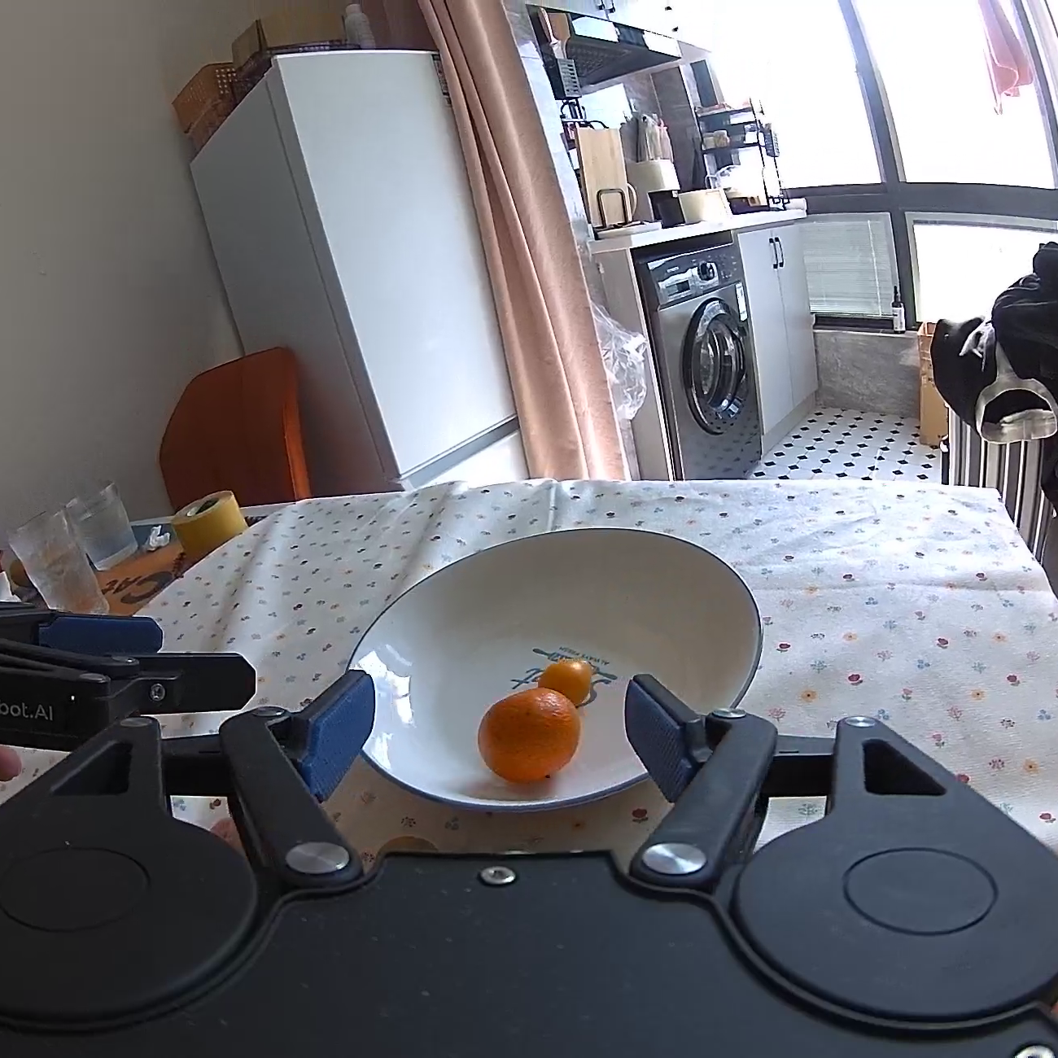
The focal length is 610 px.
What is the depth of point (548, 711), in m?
0.237
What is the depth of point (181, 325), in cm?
126.0
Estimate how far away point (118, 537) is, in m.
0.690
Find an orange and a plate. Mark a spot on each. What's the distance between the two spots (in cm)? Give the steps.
Orange: pixel (529, 735), depth ≈ 23.2 cm
Plate: pixel (741, 607), depth ≈ 27.4 cm
Offset across the image ≈ 11.3 cm
Depth offset = 27.4 - 23.2 = 4.2 cm
Total distance = √(offset across the image² + depth offset²) = √(11.3² + 4.2²) = 12.1 cm
